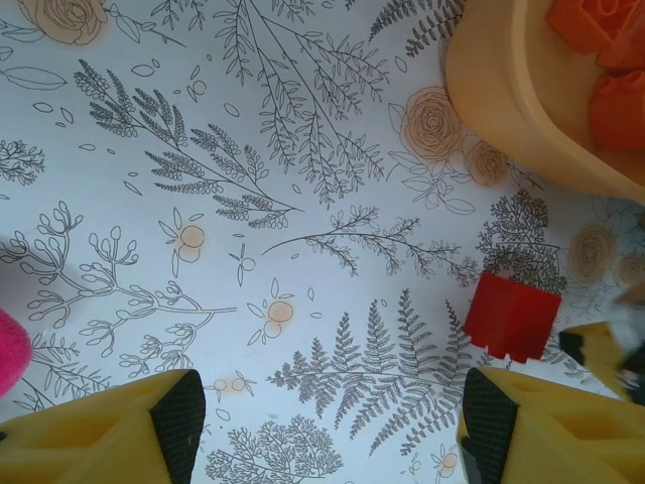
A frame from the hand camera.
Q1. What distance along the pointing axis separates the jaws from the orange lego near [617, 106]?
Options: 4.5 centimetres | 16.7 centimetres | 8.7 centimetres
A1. 16.7 centimetres

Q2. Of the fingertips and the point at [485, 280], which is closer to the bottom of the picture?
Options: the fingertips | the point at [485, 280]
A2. the fingertips

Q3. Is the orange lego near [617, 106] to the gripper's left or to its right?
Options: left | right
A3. right

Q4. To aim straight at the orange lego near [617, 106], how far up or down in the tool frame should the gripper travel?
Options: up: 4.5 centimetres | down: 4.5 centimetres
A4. up: 4.5 centimetres

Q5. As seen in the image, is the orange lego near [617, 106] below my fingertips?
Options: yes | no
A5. no

